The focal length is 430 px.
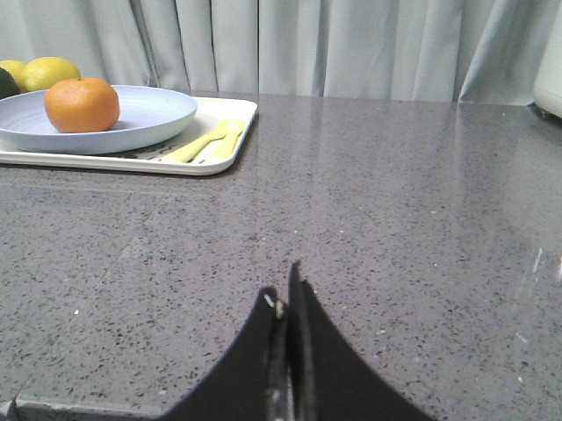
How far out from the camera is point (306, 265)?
283 millimetres

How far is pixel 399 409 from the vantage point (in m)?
0.063

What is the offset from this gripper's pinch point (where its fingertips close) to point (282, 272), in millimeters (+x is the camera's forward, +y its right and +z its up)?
(159, 0, -14)

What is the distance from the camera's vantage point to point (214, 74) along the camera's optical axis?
0.750m

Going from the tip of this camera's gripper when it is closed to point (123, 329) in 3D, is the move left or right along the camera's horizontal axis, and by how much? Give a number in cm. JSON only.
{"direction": "left", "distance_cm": 8.3}

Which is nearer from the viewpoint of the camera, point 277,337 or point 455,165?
point 277,337

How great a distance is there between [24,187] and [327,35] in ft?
1.700

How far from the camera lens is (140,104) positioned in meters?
0.601

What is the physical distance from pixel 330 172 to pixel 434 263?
167mm

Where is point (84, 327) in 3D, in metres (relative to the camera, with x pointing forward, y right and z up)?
(0.225, -0.100, -0.066)

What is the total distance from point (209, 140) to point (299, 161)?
0.109m

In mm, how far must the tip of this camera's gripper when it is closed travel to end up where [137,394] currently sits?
111

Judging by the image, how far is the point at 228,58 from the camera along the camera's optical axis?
0.731m

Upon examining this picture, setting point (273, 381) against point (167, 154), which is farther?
point (167, 154)

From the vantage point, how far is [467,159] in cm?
48.1

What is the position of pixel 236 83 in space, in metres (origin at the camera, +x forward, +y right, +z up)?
(0.751, -0.072, 0.202)

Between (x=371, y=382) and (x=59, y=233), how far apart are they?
0.951 ft

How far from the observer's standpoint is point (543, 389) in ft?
0.651

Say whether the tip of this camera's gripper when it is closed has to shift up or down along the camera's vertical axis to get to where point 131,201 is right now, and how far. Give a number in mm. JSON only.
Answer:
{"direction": "up", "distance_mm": 31}

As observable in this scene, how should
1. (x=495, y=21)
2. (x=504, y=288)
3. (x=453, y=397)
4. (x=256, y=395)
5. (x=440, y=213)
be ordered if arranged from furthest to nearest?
1. (x=495, y=21)
2. (x=440, y=213)
3. (x=504, y=288)
4. (x=453, y=397)
5. (x=256, y=395)

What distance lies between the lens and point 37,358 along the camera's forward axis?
20.5 centimetres

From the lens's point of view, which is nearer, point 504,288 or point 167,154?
point 504,288

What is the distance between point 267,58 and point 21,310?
58.5cm

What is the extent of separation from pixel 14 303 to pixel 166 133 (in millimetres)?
252

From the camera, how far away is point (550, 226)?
1.123 feet

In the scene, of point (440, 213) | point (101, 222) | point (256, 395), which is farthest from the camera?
point (440, 213)

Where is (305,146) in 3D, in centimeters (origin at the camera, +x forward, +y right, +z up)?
(50.3, 3.1, 6.2)
